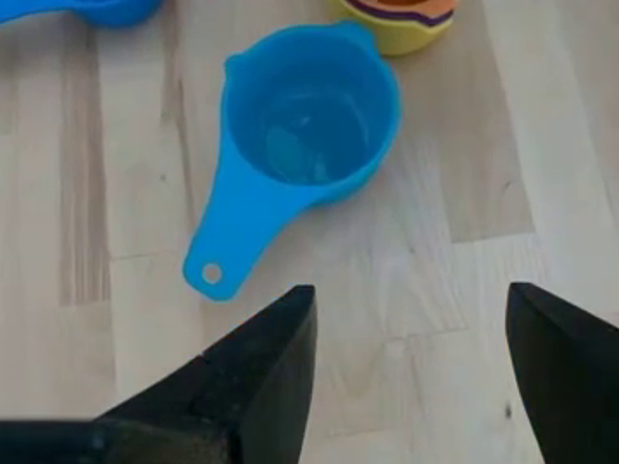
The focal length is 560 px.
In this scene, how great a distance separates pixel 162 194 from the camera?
31.8cm

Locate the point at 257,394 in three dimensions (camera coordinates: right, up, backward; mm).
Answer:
(-6, -19, -66)

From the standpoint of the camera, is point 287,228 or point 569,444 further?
point 287,228

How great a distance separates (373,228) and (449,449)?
0.121 metres

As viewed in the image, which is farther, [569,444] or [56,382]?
[56,382]

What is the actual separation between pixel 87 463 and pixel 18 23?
1.220 feet

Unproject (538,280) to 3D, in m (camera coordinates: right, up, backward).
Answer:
(0.126, -0.027, -0.298)

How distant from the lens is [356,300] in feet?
0.990

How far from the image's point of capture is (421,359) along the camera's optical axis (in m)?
0.294

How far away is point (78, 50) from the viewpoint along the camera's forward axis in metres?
0.337

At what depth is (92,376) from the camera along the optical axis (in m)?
0.301

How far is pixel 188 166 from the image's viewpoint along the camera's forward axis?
0.320 meters

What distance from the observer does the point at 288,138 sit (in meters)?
0.319

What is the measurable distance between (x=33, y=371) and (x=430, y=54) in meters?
0.281

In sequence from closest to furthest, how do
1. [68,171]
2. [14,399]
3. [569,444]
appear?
[569,444] < [14,399] < [68,171]

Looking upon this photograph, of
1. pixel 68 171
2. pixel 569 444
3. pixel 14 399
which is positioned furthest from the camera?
pixel 68 171

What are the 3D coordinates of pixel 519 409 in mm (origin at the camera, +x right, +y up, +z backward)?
(110, -93, -287)

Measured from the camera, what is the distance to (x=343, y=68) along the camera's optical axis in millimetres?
291

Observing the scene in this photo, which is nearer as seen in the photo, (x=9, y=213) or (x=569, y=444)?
(x=569, y=444)

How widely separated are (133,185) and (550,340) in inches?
10.84

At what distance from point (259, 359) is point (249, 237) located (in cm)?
19.0

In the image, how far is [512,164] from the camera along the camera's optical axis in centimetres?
31.1

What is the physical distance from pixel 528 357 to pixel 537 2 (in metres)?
0.307
